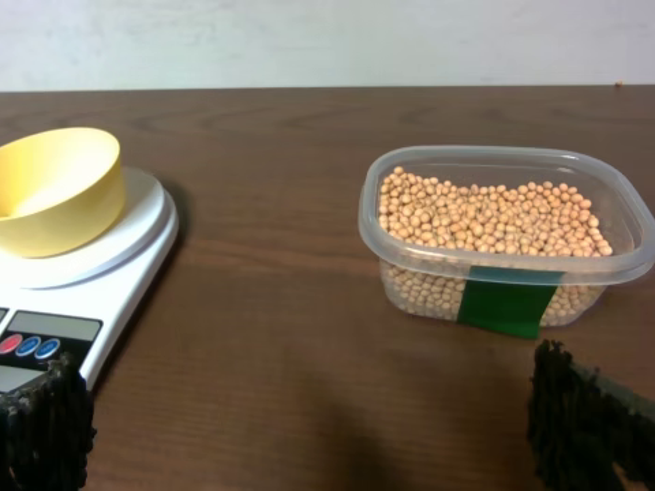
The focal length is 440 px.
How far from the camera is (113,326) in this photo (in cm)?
27.4

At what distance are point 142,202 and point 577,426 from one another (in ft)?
1.093

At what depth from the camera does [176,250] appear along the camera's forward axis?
0.357 m

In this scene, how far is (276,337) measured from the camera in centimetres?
28.7

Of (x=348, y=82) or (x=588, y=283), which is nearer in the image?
(x=588, y=283)

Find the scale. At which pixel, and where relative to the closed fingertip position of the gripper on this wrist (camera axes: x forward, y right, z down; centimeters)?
(74, 295), offset (19.7, -16.7, 0.0)

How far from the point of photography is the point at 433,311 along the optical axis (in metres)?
0.286

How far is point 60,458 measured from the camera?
83 mm

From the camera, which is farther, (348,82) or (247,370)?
(348,82)

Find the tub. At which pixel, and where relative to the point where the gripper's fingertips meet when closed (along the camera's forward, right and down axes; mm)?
(508, 307), offset (168, 110, 2)

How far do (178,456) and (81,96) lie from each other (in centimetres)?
59.4

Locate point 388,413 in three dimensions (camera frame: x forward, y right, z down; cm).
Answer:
(24.5, 3.3, 9.2)

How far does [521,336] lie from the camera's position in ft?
0.914

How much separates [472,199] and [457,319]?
0.259 feet

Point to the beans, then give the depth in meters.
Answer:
[490,217], 0.283 meters

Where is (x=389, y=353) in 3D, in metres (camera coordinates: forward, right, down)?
(0.274, 0.037, 0.066)

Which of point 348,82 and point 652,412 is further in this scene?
point 348,82

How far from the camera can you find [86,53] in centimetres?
59.2

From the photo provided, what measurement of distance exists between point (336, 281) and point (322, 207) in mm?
90

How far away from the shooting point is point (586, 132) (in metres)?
0.456
